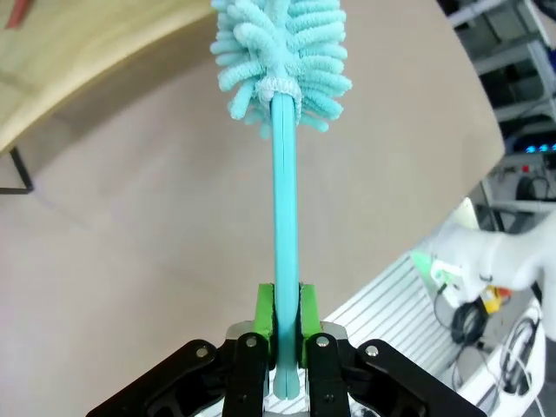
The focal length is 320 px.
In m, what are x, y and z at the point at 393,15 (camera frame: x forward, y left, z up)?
(0.485, -0.210, 0.373)

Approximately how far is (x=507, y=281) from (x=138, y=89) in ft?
2.39

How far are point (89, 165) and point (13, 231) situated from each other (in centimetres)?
15.2

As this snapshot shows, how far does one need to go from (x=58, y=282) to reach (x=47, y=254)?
1.61 inches

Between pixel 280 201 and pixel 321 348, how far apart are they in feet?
0.19

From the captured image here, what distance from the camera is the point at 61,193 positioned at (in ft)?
1.13

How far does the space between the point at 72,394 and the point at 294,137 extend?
504mm

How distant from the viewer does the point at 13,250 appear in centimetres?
32.1

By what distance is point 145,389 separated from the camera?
0.265ft

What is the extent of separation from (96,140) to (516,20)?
2992mm

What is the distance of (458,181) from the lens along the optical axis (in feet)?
1.79

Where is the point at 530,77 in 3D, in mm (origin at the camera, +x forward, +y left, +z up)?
(1631, -1816, 996)

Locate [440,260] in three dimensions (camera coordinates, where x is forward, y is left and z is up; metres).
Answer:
(0.675, -0.373, -0.109)

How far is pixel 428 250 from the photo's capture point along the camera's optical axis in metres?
0.70

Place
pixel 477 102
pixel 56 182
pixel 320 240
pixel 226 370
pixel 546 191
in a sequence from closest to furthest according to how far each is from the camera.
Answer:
pixel 226 370
pixel 56 182
pixel 320 240
pixel 477 102
pixel 546 191

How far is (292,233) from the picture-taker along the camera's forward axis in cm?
12.4

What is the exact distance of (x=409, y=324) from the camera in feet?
2.31

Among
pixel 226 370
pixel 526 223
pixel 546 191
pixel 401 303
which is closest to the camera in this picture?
pixel 226 370

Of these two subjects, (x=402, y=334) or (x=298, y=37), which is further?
(x=402, y=334)

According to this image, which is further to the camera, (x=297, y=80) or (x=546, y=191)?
(x=546, y=191)

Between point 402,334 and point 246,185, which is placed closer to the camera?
point 246,185

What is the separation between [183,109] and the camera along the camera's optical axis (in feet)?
1.28

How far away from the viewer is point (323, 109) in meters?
0.14
